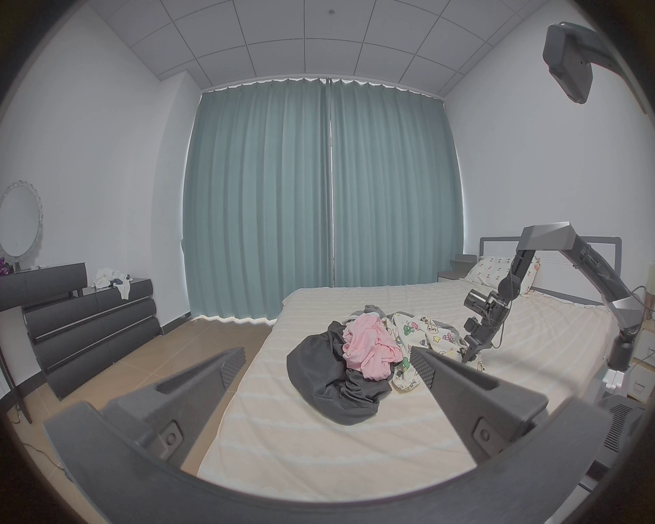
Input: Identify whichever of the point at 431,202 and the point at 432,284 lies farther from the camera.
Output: Looks like the point at 431,202.
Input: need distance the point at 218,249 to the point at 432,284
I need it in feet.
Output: I'd say 7.0 feet.
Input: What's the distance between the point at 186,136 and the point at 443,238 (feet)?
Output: ~10.7 feet
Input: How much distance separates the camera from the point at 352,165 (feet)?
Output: Around 5.6 feet.
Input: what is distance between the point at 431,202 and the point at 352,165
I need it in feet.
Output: Estimated: 3.3 feet.
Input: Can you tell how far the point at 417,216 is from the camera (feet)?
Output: I'd estimate 5.9 feet.
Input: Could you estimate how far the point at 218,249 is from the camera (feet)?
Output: Estimated at 5.5 feet.
